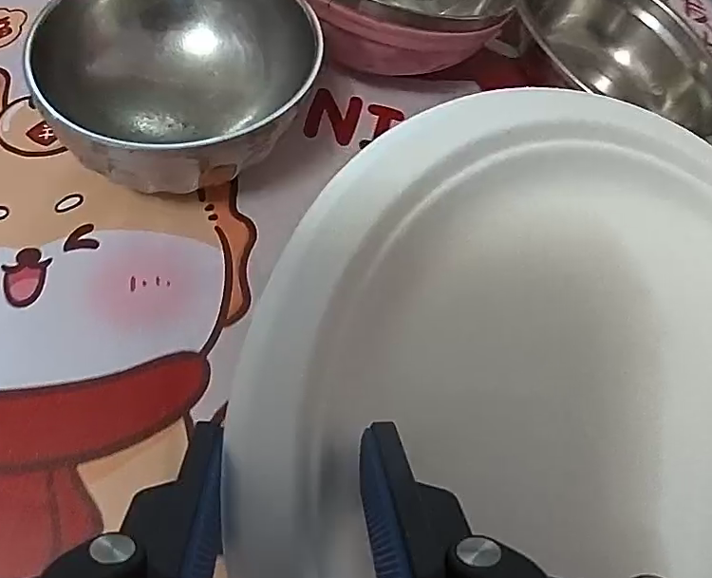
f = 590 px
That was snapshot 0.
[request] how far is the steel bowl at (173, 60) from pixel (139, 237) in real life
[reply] 7.5 cm
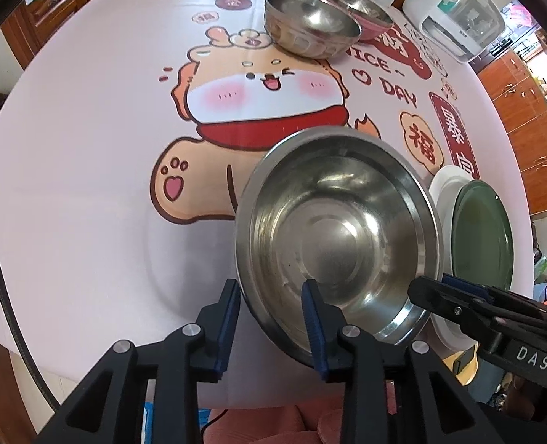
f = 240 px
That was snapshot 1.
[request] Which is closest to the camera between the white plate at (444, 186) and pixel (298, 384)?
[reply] pixel (298, 384)
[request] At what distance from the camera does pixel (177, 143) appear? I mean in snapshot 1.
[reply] 16.4 cm
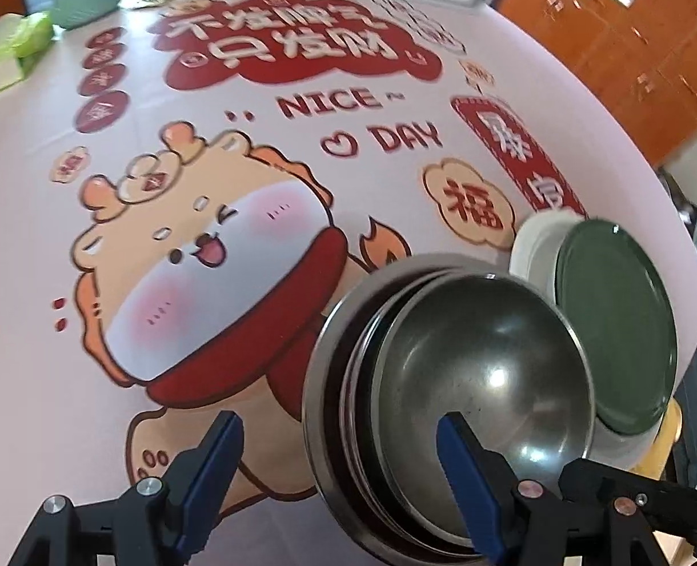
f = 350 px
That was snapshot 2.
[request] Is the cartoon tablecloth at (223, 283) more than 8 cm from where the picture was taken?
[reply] yes
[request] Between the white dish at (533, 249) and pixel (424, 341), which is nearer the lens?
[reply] pixel (424, 341)
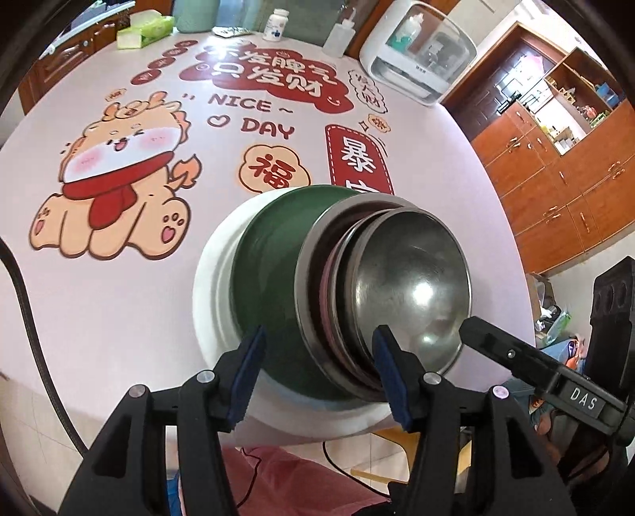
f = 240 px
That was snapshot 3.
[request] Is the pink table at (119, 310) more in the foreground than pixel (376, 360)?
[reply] no
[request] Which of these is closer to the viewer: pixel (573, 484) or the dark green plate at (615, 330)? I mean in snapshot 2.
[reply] pixel (573, 484)
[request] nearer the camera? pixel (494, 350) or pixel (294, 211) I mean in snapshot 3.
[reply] pixel (494, 350)
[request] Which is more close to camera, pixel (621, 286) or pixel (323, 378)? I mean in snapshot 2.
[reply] pixel (323, 378)
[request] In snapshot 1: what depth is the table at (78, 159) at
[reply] 14.0 cm
